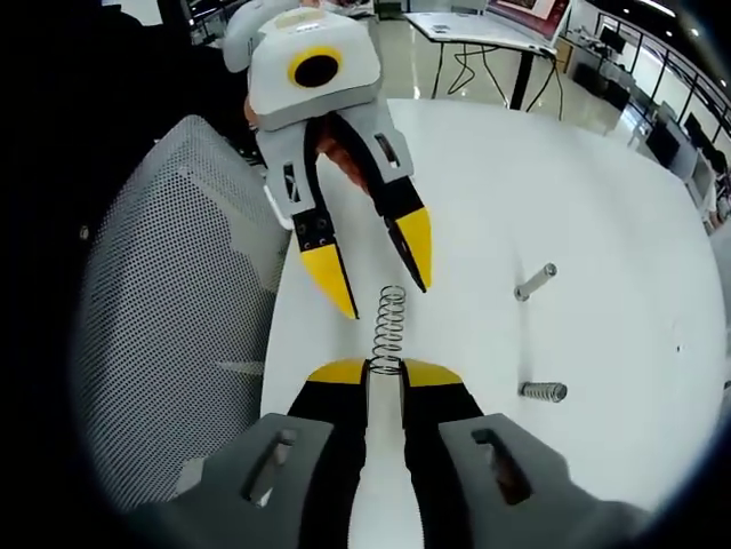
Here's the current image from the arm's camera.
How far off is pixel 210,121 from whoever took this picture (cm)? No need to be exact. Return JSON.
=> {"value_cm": 17}
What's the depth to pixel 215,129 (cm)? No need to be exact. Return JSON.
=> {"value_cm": 18}
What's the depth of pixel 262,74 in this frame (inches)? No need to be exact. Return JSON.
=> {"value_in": 3}
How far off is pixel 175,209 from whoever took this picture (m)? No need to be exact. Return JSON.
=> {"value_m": 0.15}
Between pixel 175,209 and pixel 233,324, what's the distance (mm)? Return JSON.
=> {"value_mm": 120}
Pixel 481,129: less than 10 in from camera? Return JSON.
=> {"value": false}
